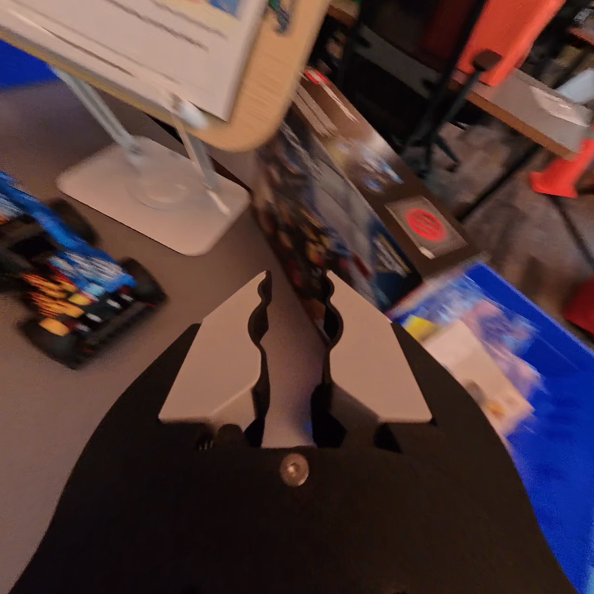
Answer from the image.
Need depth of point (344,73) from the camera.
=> ~114.9cm.
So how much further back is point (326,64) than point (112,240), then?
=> ~181.1cm.
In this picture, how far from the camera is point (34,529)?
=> ~20.2cm.
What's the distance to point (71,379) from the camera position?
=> ~25.3cm.
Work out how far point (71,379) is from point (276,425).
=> ~21.5cm.
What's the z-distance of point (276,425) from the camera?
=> ~27.5cm.
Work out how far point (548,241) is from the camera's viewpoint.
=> ~192.6cm.
